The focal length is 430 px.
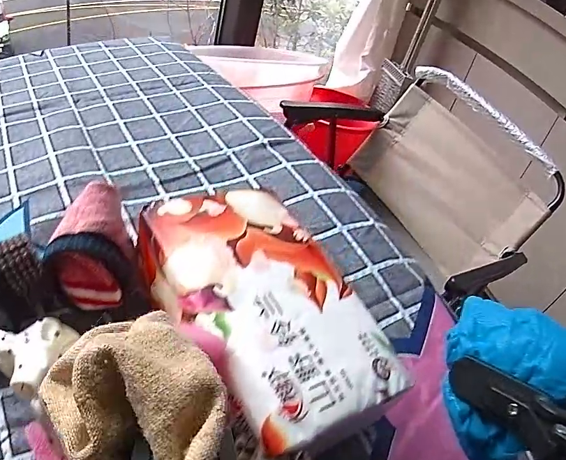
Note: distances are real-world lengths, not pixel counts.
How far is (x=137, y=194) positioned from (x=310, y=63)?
2.237 feet

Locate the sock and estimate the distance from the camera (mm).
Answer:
(144, 396), 90 mm

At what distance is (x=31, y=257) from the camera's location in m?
0.20

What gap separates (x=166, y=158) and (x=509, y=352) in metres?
0.32

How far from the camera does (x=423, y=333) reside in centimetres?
29.8

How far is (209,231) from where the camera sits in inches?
9.00

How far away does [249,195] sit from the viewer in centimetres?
26.5

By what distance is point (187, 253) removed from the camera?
0.21 m

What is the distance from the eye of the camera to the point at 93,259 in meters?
0.22

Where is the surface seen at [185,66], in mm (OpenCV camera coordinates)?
(-114, -221, 533)

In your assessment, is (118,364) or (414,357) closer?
(118,364)

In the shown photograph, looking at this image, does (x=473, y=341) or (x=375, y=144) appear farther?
(x=375, y=144)

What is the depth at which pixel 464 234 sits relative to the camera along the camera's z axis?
32.12 inches

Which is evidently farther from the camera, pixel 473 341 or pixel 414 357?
pixel 414 357

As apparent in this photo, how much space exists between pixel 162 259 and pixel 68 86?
355mm

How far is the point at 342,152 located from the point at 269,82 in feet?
0.83

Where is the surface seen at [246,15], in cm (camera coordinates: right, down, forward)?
(-6.6, -62.0, 112.5)

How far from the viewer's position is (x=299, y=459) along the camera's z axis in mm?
158
